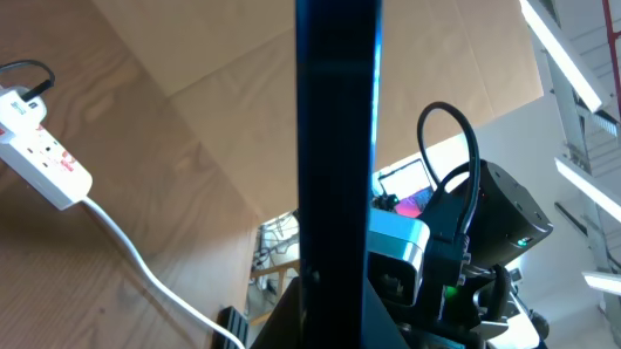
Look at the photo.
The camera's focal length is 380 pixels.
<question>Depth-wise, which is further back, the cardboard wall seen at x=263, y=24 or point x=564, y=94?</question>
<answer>Point x=564, y=94 is deeper.</answer>
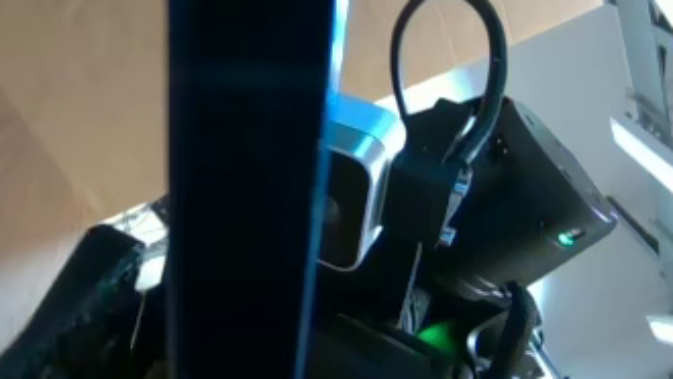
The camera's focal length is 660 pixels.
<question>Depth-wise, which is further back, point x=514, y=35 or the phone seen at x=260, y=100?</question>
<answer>Point x=514, y=35 is deeper.</answer>
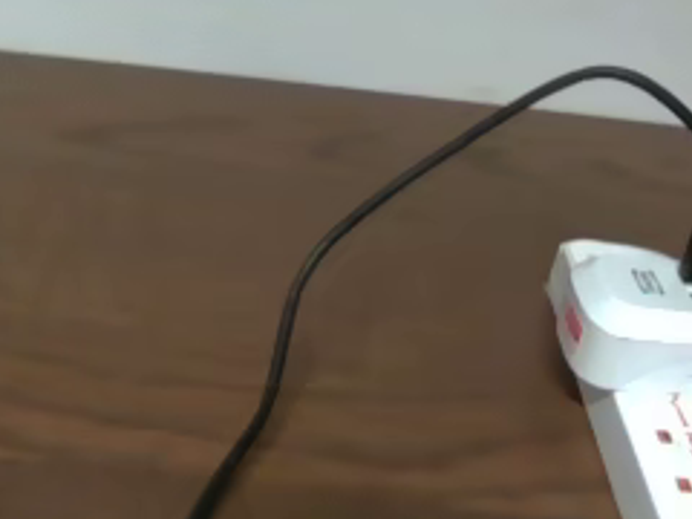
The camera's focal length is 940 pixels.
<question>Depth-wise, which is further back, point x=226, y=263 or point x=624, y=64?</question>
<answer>Point x=624, y=64 is deeper.</answer>
